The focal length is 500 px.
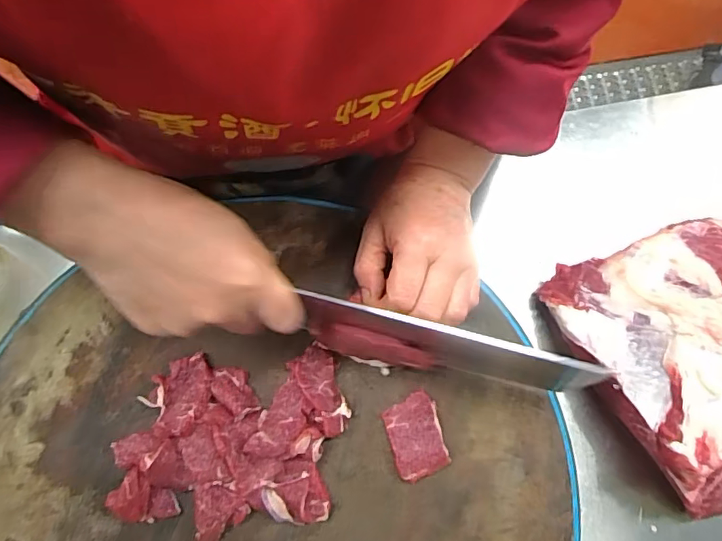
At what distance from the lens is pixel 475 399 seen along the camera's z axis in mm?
342

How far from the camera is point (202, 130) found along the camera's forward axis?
23.8cm

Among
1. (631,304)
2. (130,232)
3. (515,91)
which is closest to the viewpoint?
(130,232)

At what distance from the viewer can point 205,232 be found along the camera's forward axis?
0.814ft

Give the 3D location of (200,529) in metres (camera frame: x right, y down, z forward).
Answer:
(-0.100, 0.162, 0.313)

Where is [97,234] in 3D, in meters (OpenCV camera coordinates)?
(-0.126, -0.017, 0.240)

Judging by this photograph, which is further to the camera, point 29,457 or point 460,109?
point 29,457

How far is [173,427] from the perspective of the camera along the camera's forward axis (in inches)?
12.41

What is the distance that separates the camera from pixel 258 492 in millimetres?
320

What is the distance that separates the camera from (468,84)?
29.3cm

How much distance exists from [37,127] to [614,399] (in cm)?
40.0

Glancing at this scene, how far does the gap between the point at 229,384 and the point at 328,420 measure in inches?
2.79

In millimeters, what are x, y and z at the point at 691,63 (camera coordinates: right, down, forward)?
(826, -517, 1255)

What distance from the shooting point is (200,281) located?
0.25 metres

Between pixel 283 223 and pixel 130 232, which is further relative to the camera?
pixel 283 223

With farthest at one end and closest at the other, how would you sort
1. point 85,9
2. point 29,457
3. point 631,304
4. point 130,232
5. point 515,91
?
point 631,304
point 29,457
point 515,91
point 130,232
point 85,9

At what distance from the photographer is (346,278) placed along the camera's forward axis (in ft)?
1.18

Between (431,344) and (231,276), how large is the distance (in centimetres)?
13.4

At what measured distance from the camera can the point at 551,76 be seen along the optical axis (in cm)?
30.3

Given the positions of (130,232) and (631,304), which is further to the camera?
(631,304)

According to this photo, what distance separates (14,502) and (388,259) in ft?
0.94

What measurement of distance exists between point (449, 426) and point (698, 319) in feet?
0.64

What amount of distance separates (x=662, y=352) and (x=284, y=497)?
0.921ft
